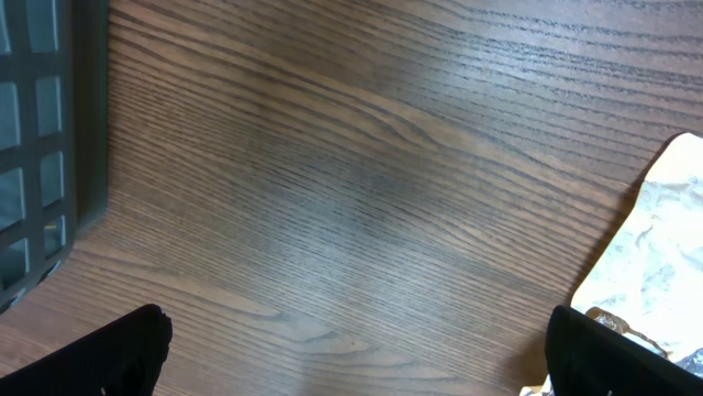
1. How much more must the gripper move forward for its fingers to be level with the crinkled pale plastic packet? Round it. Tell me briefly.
Something like 3 inches.
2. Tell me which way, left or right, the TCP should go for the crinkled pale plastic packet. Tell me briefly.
That's right.
